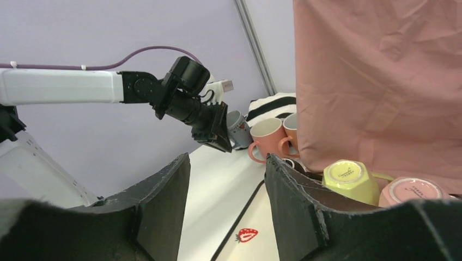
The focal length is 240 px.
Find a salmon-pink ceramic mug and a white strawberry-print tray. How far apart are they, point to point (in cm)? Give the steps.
Salmon-pink ceramic mug: pixel (270, 135), depth ~ 54.1 cm
White strawberry-print tray: pixel (249, 241), depth ~ 43.5 cm
Offset in the image plane ~ 20.3 cm
Depth offset = 54.1 - 43.5 = 10.6 cm
Distance = sqrt(offset in the image plane**2 + depth offset**2) = sqrt(20.3**2 + 10.6**2) = 22.9 cm
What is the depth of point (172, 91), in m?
0.45
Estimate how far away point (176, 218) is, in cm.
11.2
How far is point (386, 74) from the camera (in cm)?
33.7
